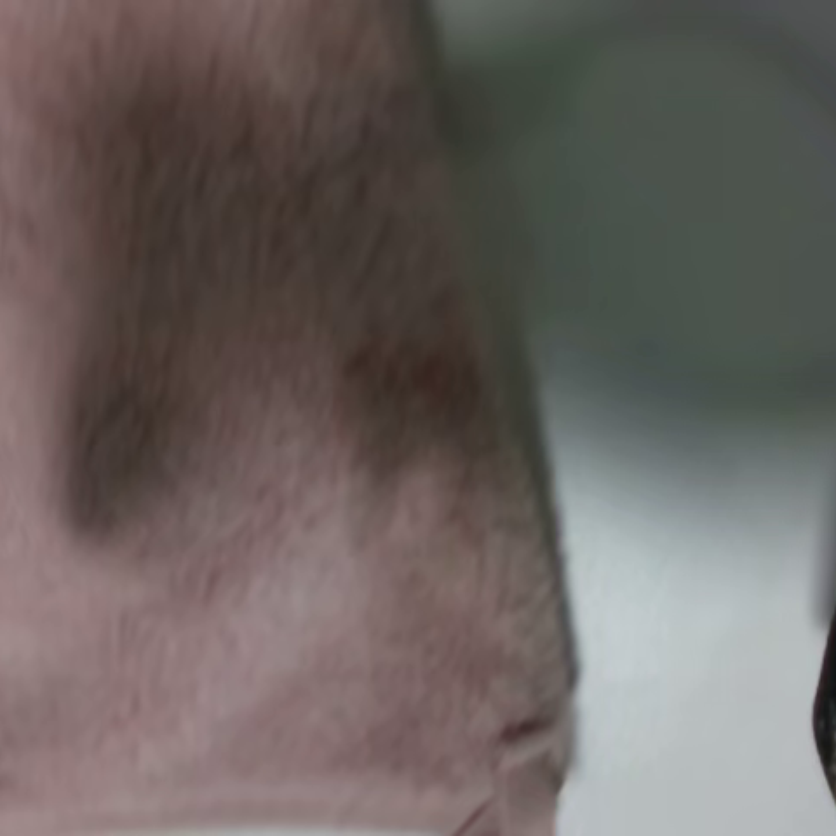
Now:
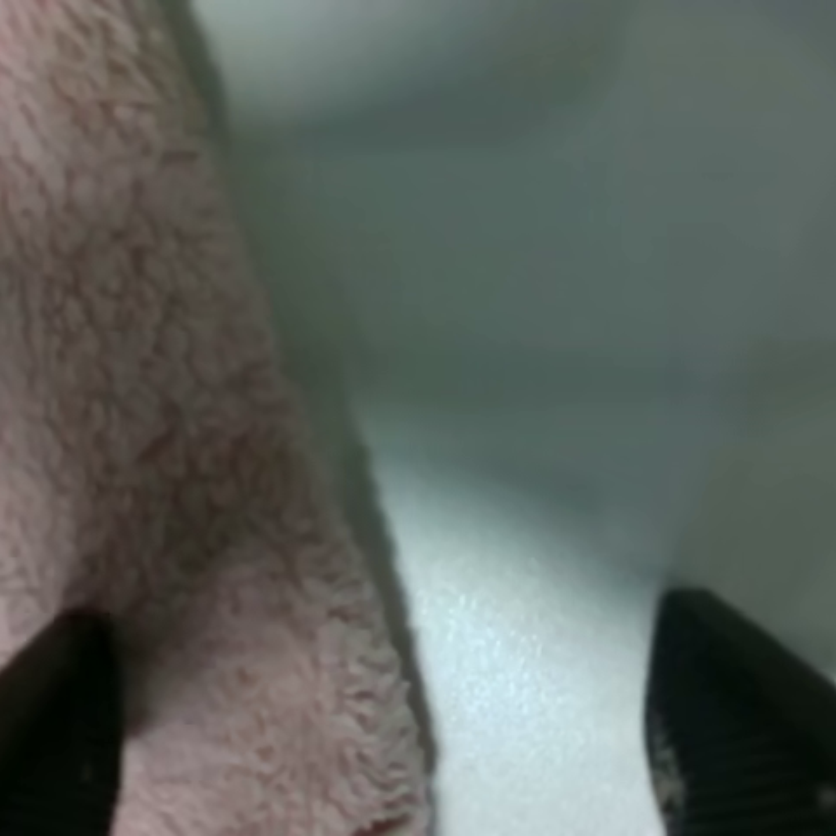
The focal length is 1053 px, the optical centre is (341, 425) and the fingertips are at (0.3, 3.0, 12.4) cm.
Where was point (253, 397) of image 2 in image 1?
[448, 318]
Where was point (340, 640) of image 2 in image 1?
[504, 548]
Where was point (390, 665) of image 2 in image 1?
[545, 577]
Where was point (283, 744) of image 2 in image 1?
[446, 642]
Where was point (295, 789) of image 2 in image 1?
[454, 685]
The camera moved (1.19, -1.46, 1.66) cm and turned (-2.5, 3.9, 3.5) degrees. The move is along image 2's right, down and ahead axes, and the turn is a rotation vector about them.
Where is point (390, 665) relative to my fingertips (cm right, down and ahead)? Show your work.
In image 1: (545, 577)
Lens distortion: small
Without the rotation = (545, 577) rotated by (2.5, -3.9, -3.5) degrees = (478, 519)
Parallax in y = 519 - 665 = -146 px
Pixels from centre = 519 - 425 = 94 px
Depth = (focal length × move down - pixels from centre × move ahead) / parallax = (1053 × (-1.46) - 94 × 1.66) / (-146) = (-1537.38 - 156.04) / (-146) = -1693.42 / (-146) = 11.6 cm
Right of the camera = (x - centre x) × depth / focal length = (390 - 341) × 11.6 / 1053 = 0.5 cm
Down from the camera = (y - centre y) × depth / focal length = (665 - 425) × 11.6 / 1053 = 2.6 cm
From the fingertips = (right, down, depth) - fingertips = (0.5, 2.6, 11.6) - (0.3, 3.0, 12.4) = (0.2, -0.4, -0.8) cm
Is that point where the fingertips would close? yes
